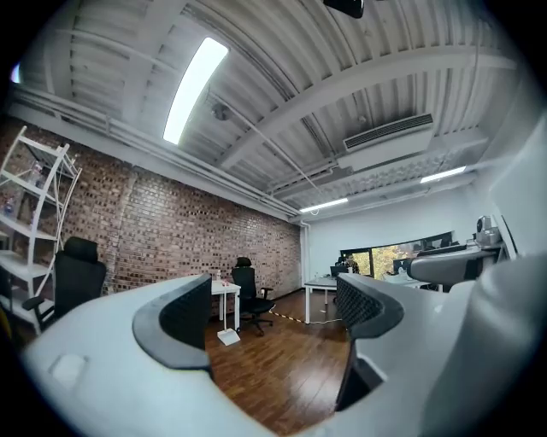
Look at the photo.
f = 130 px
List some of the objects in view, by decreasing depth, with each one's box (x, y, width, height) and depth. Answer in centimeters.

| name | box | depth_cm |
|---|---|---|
| computer monitor | [330, 266, 19, 11] | 241.8 |
| black office chair | [232, 257, 42, 79] | 201.8 |
| white desk | [304, 277, 33, 46] | 183.4 |
| white desk | [211, 280, 29, 53] | 152.9 |

